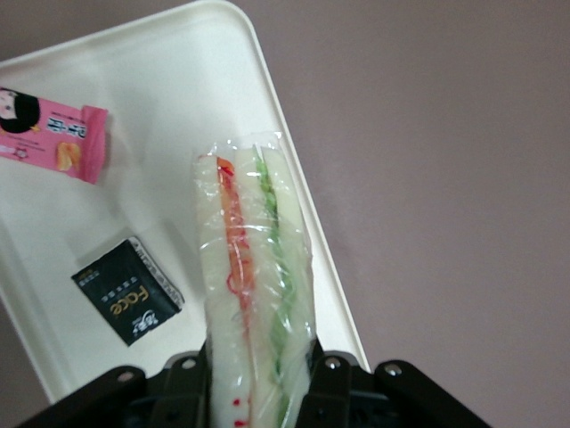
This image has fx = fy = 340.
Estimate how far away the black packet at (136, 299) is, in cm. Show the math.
Actual size: about 7.2 cm
Edge pixels: (102, 256), (158, 326)
Size in the image = sqrt((158 - 102)^2 + (326 - 256)^2) = 90 px
Distance from the camera = focal length * actual size / size in the image = 340 * 7.2 / 90 = 27.2 cm
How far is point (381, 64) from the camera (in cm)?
31.0
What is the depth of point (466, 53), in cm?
31.8
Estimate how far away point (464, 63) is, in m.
0.32
